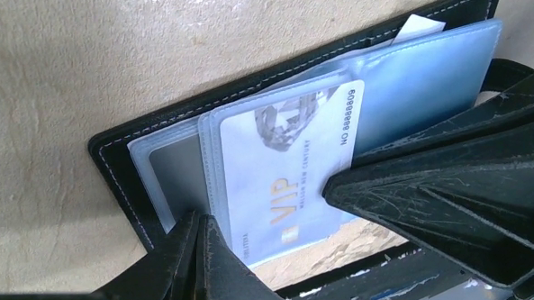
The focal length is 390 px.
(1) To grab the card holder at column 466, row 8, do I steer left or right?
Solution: right
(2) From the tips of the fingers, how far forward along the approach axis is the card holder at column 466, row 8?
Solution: 5.5 cm
